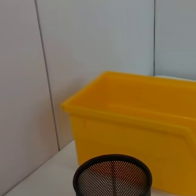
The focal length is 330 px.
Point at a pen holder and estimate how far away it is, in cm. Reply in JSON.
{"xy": [112, 194], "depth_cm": 39.6}
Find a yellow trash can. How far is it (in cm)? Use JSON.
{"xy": [150, 129], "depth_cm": 41.6}
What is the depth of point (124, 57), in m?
0.721
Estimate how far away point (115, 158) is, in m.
0.378
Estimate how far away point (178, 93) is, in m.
0.511
